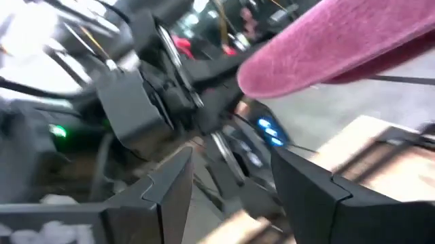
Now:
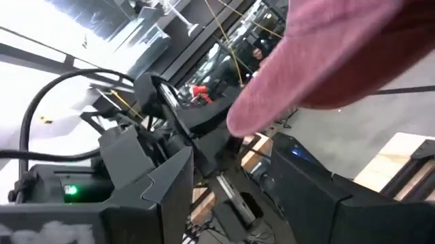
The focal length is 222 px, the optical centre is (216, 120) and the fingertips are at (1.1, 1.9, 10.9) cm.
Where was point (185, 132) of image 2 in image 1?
[184, 85]
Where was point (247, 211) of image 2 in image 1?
[239, 169]
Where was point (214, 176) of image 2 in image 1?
[209, 132]
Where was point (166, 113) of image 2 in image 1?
[165, 61]
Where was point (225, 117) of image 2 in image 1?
[233, 76]
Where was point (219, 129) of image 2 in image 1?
[224, 87]
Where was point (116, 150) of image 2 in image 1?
[118, 94]
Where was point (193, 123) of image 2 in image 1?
[197, 76]
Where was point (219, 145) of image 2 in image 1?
[222, 105]
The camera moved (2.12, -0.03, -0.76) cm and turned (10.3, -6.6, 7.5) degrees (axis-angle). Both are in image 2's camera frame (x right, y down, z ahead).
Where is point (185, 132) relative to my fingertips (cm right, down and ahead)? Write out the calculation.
Match in image 1: (184, 85)
Lens distortion: small
Without the rotation = (184, 85) rotated by (-10.3, 6.6, -7.5) degrees = (208, 128)
Shift in x = 208 - 185 = 23 px
Pixels from centre = 208 - 216 = -8 px
Depth = (focal length * move right - pixels from centre * move ahead) / shift = (222 * 2.12 - (-8) * (-0.76)) / 23 = (470.64 - 6.08) / 23 = 464.56 / 23 = 20.2 cm
Right of the camera = (x - centre x) * depth / focal length = (185 - 216) * 20.2 / 222 = -2.8 cm
Down from the camera = (y - centre y) * depth / focal length = (132 - 120) * 20.2 / 222 = 1.1 cm
From the fingertips = (right, down, depth) - fingertips = (-2.8, 1.1, 20.2) - (1.1, 1.9, 10.9) = (-3.9, -0.8, 9.3) cm
Between the fingers? no
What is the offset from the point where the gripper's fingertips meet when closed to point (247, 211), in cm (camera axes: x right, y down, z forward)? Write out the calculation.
Match in image 1: (239, 169)
Lens distortion: small
Without the rotation = (239, 169) rotated by (-10.3, 6.6, -7.5) degrees = (277, 209)
Shift in x = 277 - 247 = 30 px
Pixels from centre = 277 - 216 = 61 px
Depth = (focal length * move right - pixels from centre * move ahead) / shift = (222 * 2.12 - 61 * (-0.76)) / 30 = (470.64 - (-46.36)) / 30 = 517 / 30 = 17.2 cm
Right of the camera = (x - centre x) * depth / focal length = (247 - 216) * 17.2 / 222 = 2.4 cm
Down from the camera = (y - centre y) * depth / focal length = (211 - 120) * 17.2 / 222 = 7.1 cm
From the fingertips = (right, down, depth) - fingertips = (2.4, 7.1, 17.2) - (1.1, 1.9, 10.9) = (1.3, 5.2, 6.3) cm
Between the fingers? no
